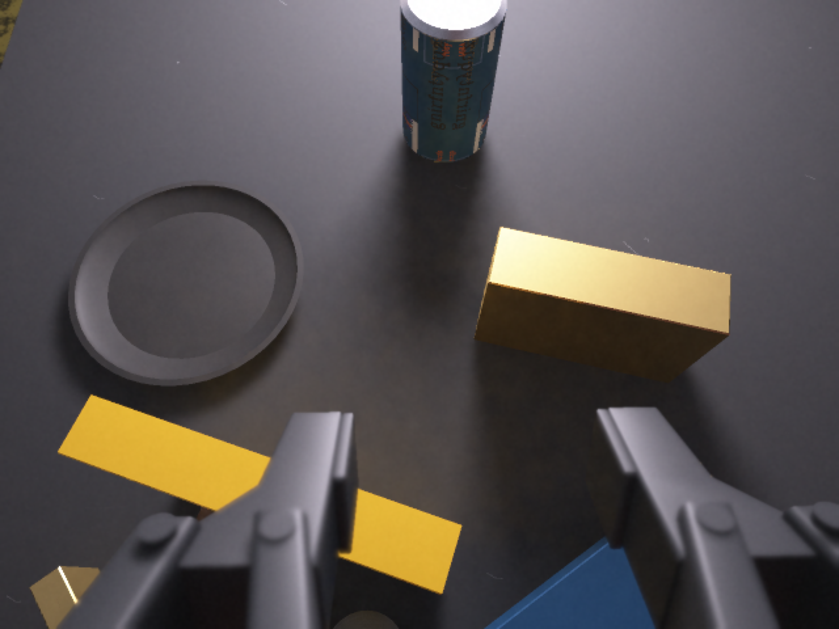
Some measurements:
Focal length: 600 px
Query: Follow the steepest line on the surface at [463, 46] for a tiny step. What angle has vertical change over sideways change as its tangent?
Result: 89 degrees
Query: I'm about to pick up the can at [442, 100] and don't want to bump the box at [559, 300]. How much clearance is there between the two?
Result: 4 inches
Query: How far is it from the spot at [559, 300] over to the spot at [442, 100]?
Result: 7 inches
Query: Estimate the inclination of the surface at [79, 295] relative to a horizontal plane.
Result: 32 degrees
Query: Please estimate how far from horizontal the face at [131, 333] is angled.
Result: 1 degree
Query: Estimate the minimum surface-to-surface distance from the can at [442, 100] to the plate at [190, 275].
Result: 4 inches
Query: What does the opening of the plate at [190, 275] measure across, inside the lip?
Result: 6 inches
